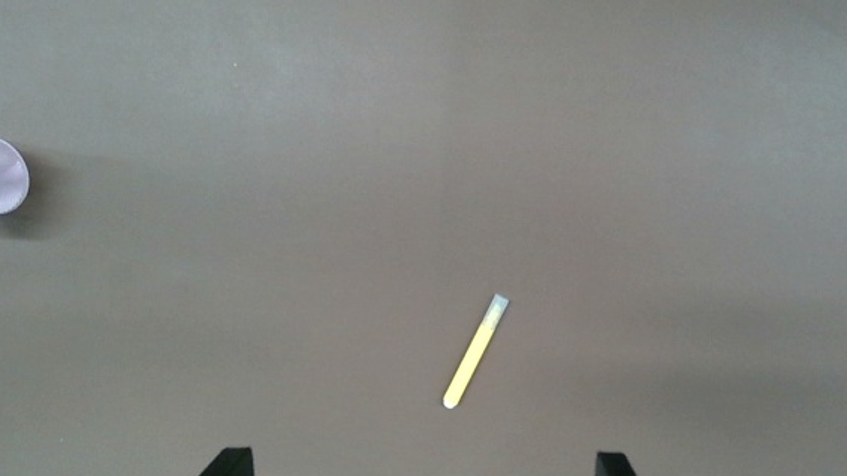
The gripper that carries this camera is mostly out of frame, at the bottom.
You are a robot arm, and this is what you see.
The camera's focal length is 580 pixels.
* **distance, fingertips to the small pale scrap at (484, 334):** 17.3 in
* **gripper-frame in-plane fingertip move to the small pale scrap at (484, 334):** right 1.2 in, down 2.9 in
